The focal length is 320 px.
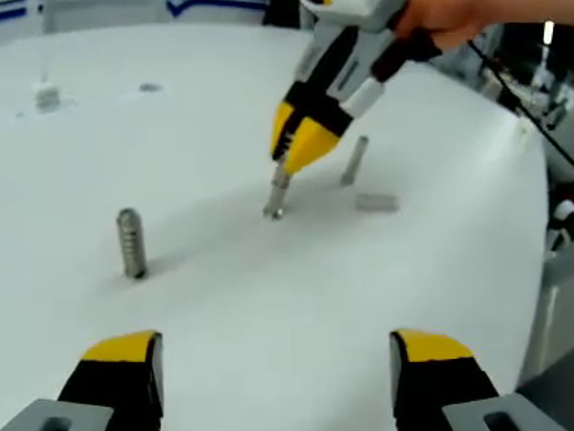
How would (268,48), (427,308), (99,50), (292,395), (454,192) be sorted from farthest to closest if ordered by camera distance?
(268,48), (99,50), (454,192), (427,308), (292,395)

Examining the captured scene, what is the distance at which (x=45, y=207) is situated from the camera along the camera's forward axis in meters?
0.220

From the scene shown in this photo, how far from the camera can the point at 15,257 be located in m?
0.176

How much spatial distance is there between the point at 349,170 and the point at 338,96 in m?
0.150

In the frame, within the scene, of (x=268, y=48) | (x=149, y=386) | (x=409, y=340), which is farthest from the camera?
(x=268, y=48)

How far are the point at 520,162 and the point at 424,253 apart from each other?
0.613 metres

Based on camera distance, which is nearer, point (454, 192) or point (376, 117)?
point (454, 192)

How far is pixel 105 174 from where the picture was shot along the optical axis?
0.895 feet

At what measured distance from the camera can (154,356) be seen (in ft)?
0.275

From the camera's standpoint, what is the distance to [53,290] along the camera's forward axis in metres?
0.173

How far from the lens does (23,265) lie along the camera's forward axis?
0.176 m

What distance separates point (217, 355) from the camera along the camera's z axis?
18.1 cm

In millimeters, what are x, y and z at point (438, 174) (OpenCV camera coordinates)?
(233, -58, 449)

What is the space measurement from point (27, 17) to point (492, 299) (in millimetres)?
2287

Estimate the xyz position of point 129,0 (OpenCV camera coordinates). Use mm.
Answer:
(-496, -674, 751)

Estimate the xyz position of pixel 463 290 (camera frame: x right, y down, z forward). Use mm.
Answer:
(172, 76, 272)

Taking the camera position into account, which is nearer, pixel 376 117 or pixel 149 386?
pixel 149 386

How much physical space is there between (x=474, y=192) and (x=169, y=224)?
43.5 centimetres

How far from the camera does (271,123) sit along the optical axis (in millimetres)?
435

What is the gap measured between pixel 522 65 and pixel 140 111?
20.570 ft

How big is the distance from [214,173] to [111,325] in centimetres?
18.8

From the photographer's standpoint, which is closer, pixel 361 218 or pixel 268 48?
pixel 361 218

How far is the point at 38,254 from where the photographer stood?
7.37 inches
